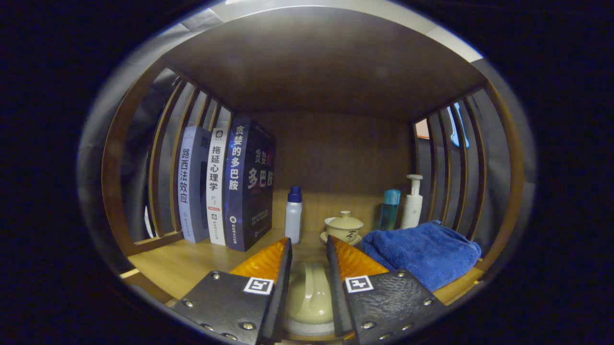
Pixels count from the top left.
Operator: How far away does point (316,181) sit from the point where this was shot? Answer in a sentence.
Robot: Looking through the camera, point (316,181) is about 401 millimeters away.
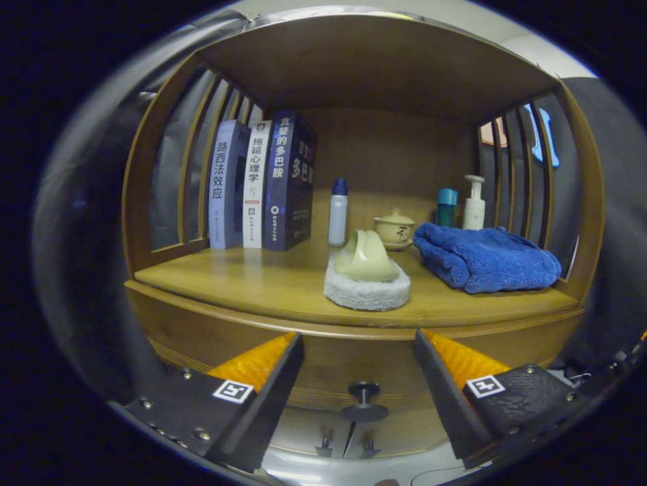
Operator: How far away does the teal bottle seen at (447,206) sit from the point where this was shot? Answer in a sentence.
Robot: Looking through the camera, the teal bottle seen at (447,206) is about 379 millimeters away.
